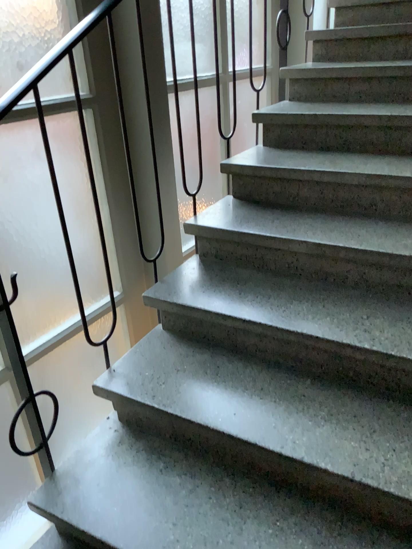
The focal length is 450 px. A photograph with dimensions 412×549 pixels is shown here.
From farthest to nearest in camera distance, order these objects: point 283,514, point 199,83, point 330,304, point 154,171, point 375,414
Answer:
point 199,83 → point 154,171 → point 330,304 → point 375,414 → point 283,514

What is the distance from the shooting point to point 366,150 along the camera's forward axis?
1.91 metres

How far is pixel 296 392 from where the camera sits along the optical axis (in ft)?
4.38

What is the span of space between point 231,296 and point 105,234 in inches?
28.0

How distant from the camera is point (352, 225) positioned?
1666mm

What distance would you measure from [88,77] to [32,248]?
0.72 meters

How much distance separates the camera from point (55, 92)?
1183 mm

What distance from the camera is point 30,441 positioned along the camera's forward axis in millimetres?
1466

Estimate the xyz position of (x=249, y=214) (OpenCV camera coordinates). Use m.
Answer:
(0.18, -0.22, 1.83)

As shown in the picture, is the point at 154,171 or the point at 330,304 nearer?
the point at 330,304

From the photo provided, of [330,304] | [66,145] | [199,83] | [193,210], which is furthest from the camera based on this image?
[199,83]

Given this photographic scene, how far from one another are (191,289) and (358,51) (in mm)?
1676

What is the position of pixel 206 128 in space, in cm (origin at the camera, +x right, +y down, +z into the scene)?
(1, -77, 250)

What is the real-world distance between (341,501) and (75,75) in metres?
1.31

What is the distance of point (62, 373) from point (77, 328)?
23cm

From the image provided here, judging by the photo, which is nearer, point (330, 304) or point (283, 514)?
point (283, 514)

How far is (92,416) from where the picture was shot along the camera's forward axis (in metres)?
2.08

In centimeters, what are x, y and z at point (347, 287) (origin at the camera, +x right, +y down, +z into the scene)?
(49, 6, 156)

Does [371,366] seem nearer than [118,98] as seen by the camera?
Yes

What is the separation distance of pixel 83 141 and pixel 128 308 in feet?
3.67

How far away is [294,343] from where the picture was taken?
4.50 ft

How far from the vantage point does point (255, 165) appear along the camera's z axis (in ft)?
6.22

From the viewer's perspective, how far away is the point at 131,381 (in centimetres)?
141
